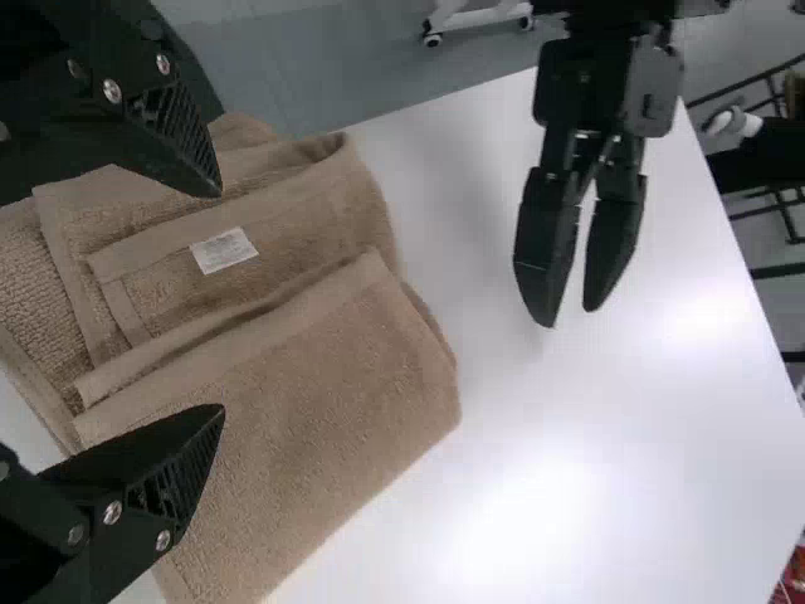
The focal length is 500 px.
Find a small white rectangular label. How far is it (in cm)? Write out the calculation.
Location: (225, 252)
Endpoints: (196, 261), (249, 241)
Size in pixels = sqrt((249 - 196)**2 + (261 - 241)**2) = 57 px
True size ~ 2.9 cm
Depth = focal length * true size / size in pixels = 500 * 2.9 / 57 = 25.4 cm
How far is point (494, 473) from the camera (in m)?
0.36
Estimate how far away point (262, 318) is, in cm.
25.1
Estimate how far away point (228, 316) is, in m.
0.25
